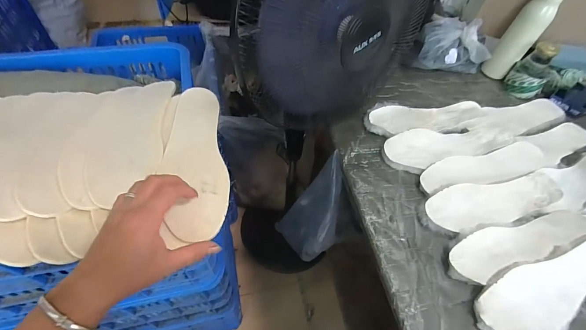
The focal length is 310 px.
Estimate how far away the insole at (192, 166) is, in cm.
43.9
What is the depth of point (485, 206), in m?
0.543
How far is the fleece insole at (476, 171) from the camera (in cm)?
59.8
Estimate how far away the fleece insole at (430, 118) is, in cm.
68.1
